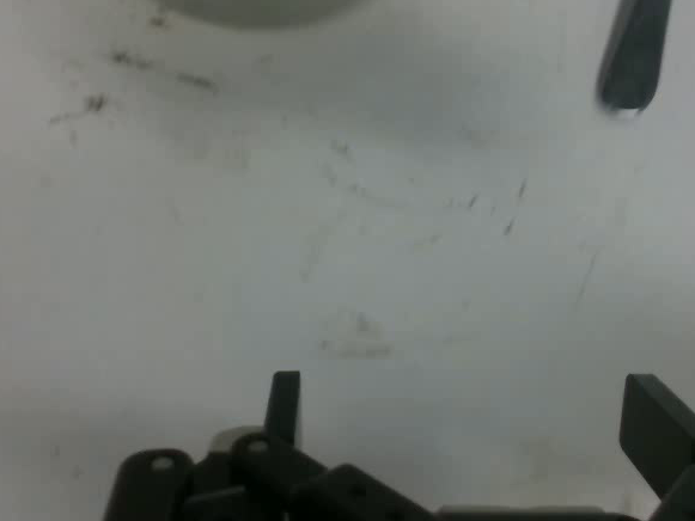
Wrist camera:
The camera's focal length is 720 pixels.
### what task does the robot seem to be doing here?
unclear, maybe reaching to pick something up

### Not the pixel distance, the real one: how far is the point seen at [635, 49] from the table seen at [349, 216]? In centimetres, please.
12.9 cm

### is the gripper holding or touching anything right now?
No, the gripper looks open with nothing between its fingers.

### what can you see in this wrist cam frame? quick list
scuffed white surface, dark handle-like object, grey rounded edge, black gripper fingers

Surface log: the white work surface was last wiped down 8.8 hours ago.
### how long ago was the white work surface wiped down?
8.8 hours ago

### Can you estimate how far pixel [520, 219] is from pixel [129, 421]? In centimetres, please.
19.2 cm

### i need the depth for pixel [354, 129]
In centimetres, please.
29.8 cm

